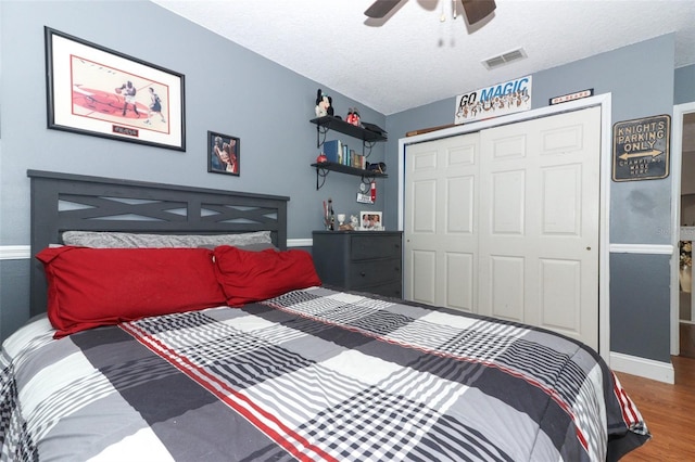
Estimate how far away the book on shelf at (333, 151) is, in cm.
292.0
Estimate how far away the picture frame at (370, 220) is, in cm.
358.4
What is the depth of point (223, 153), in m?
2.250
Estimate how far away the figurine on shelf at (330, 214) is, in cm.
301.8
